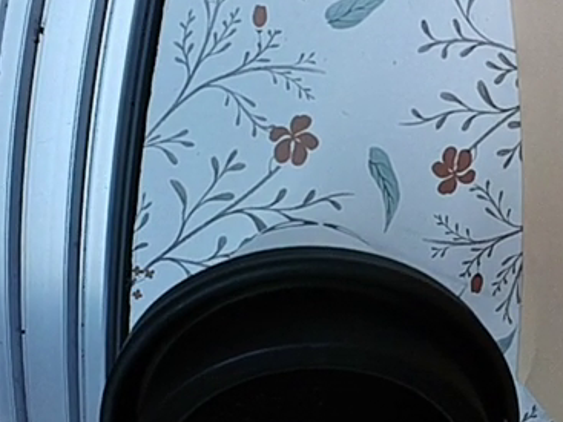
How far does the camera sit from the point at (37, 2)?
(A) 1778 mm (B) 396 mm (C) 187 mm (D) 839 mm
C

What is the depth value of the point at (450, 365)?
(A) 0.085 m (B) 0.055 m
A

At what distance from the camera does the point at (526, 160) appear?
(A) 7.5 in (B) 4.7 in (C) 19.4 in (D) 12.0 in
A

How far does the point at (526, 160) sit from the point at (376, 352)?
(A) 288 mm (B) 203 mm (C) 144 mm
C

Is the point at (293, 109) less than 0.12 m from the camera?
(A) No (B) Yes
A

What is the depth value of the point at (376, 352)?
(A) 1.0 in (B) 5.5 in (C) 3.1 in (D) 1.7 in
C

